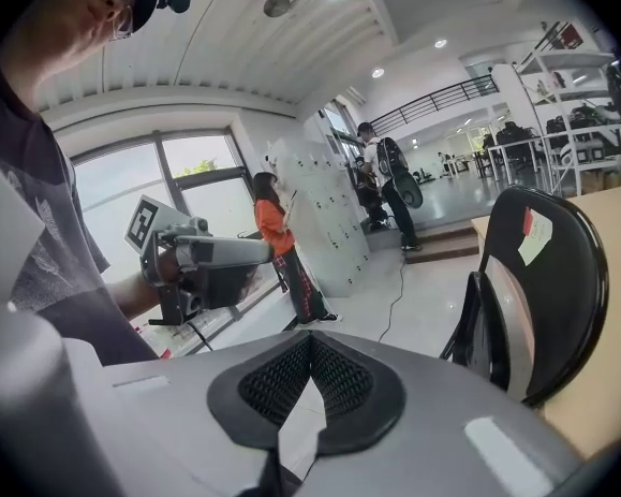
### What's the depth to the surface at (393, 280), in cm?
168.3cm.

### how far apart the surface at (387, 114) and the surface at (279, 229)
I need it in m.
7.565m.

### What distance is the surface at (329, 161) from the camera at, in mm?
1955mm.

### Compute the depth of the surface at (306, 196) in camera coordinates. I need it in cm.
152.2cm.

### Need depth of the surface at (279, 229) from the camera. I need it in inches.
52.1in.

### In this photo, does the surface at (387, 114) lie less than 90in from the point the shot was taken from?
No.

